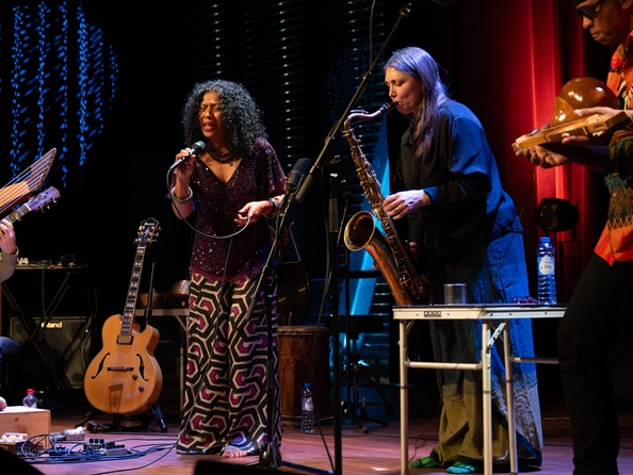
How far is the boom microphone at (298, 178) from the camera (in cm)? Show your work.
Edge pixels: (305, 157), (286, 198)
Real size across the line of sight: about 16.4 cm
Size in pixels = sqrt((305 - 286)^2 + (198 - 157)^2) = 45 px
Focal length: about 1070 px
Distance = focal length * real size / size in pixels = 1070 * 16.4 / 45 = 390.0 cm
